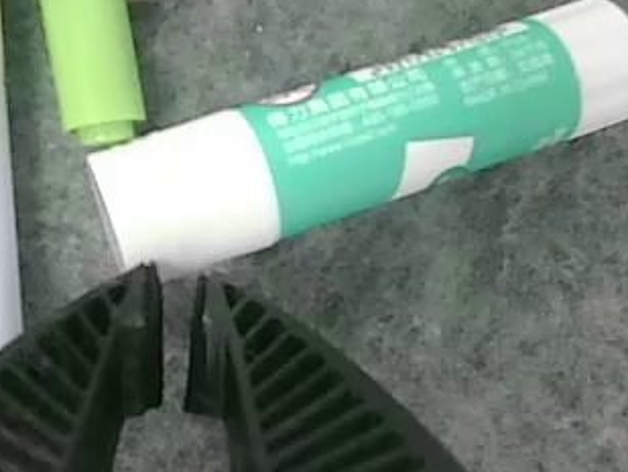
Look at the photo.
### Find the distance between the spot at (263, 314) and the camera.
[1] 20.7 cm
[2] 36.3 cm
[3] 63.9 cm
[4] 11.7 cm
4

### Find the distance between the spot at (330, 188) and the camera.
[1] 12.8 cm
[2] 24.5 cm
[3] 6.6 cm
1

### Find the distance between the spot at (346, 395) and the camera.
[1] 10.7 cm
[2] 20.7 cm
1

